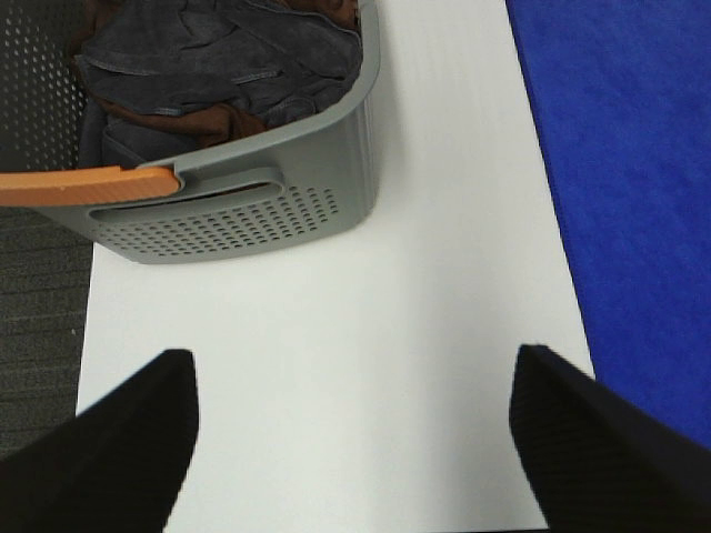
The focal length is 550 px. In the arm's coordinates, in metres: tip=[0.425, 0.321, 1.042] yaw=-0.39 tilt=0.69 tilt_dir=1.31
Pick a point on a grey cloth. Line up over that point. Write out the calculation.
Grey cloth: pixel (169, 58)
Going straight down, the gripper lands at: (388, 412)
Offset right in the image ≈ -0.184 m
Offset up in the image ≈ 0.292 m
Image right, in the arm's axes = (cos(yaw), sin(yaw)) = (cos(-0.39), sin(-0.39)) = (0.925, -0.380)
Image up, in the arm's axes = (-sin(yaw), cos(yaw)) = (0.380, 0.925)
Move = offset right × image right + offset up × image up = -0.184 × (0.925, -0.380) + 0.292 × (0.380, 0.925) = (-0.059, 0.340) m
Goal = tip + move = (0.425, 0.321) + (-0.059, 0.340) = (0.366, 0.661) m
Length of the move = √((-0.059)² + 0.340²) = 0.345 m
Lined up before moving (within 0.02 m)? 0.345 ≥ 0.02, so no
